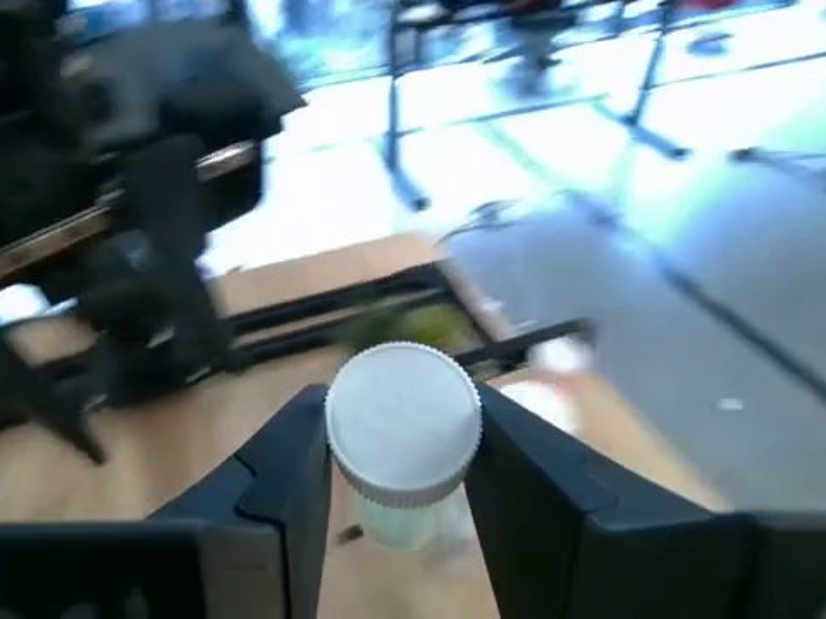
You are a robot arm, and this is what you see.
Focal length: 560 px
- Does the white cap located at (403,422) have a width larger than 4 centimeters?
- no
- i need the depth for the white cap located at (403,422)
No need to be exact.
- ~9 centimeters
